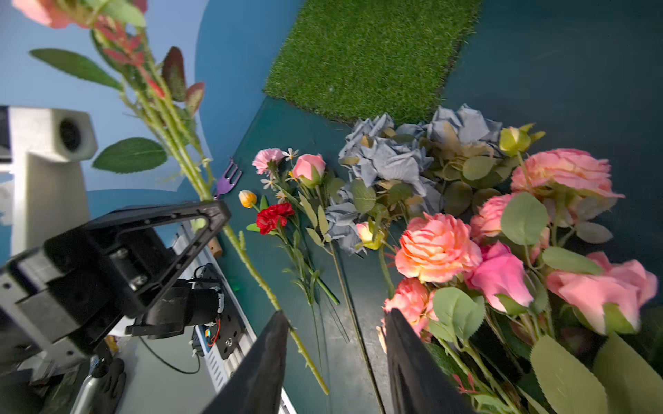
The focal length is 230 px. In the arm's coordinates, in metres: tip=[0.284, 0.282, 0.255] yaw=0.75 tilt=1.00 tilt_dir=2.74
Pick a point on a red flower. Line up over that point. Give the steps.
Red flower: at (273, 216)
Spot straight below the gripper: (427, 316)
Offset right in the picture ≈ -0.260 m
Offset up in the picture ≈ 0.148 m
Picture right, in the arm's axes = (cos(yaw), sin(yaw)) = (cos(0.75), sin(0.75)) = (0.732, 0.682)
Picture up, in the arm's axes = (-sin(yaw), cos(yaw)) = (-0.682, 0.732)
Move = offset right × picture right + offset up × picture up = -0.260 × (0.732, 0.682) + 0.148 × (-0.682, 0.732) = (-0.291, -0.069) m
New position = tip + move = (0.284, 0.282) + (-0.291, -0.069) = (-0.007, 0.213) m
Distance to move = √((-0.291)² + (-0.069)²) = 0.299 m
Already lined up (within 0.02 m)? 0.299 ≥ 0.02, so no
